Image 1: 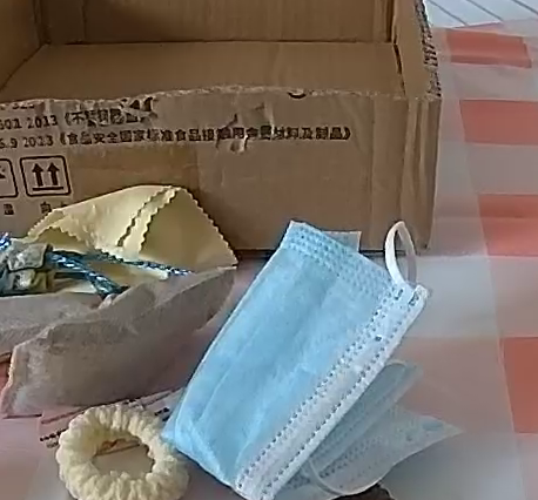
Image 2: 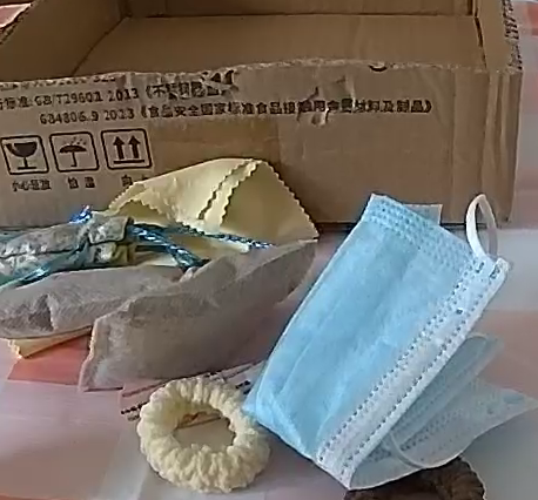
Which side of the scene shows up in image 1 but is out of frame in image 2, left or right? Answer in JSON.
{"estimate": "right"}

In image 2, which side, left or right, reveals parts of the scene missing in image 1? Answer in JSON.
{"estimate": "left"}

